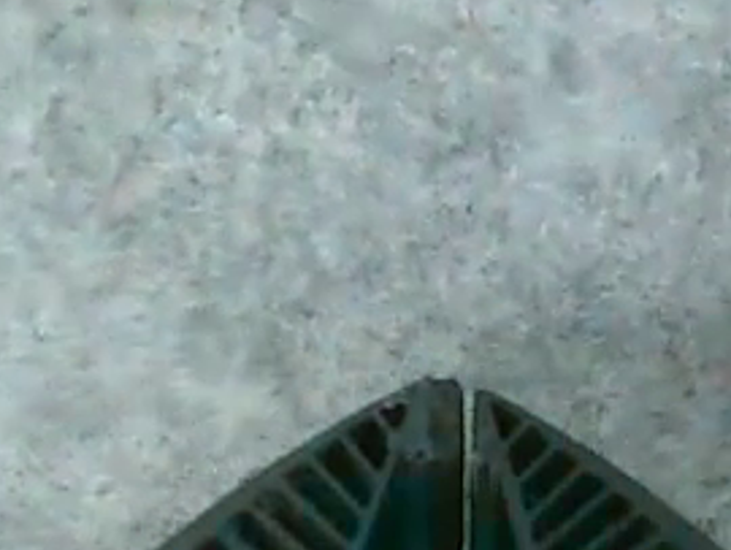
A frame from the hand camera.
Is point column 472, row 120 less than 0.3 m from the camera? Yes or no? yes
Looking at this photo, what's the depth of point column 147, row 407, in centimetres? 15.1 cm
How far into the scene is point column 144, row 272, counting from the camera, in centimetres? 15.3 cm
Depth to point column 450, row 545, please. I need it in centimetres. 12.5 cm
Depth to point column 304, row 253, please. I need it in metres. 0.152 m
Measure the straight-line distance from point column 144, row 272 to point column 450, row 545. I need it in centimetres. 5.3 cm
